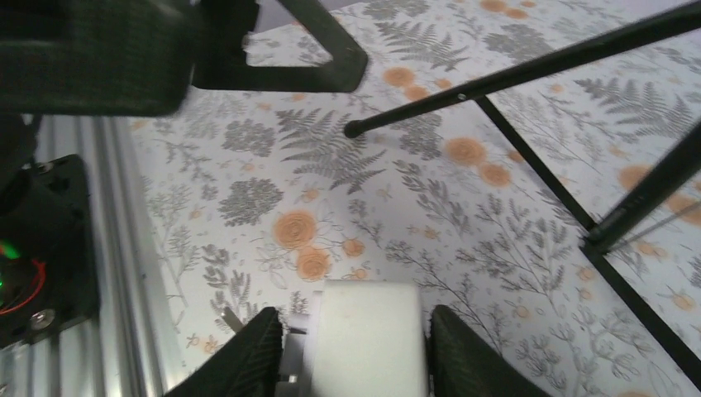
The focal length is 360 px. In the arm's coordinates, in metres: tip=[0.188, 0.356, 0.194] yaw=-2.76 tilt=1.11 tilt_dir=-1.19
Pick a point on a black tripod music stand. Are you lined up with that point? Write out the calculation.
Black tripod music stand: pixel (678, 21)
Where the gripper would land if it went straight down: (359, 327)
Error right in the picture ≈ 0.146 m
Error up in the picture ≈ 0.134 m
Picture right, in the arm's axes = (cos(yaw), sin(yaw)) = (cos(-2.76), sin(-2.76)) = (-0.928, -0.372)
Picture up, in the arm's axes = (-sin(yaw), cos(yaw)) = (0.372, -0.928)
Move = error right × picture right + error up × picture up = 0.146 × (-0.928, -0.372) + 0.134 × (0.372, -0.928) = (-0.086, -0.179) m
Target = tip + move = (0.188, 0.356) + (-0.086, -0.179) = (0.102, 0.177) m
Distance to move = √((-0.086)² + (-0.179)²) = 0.199 m
Lined up (within 0.02 m)? 0.199 ≥ 0.02, so no
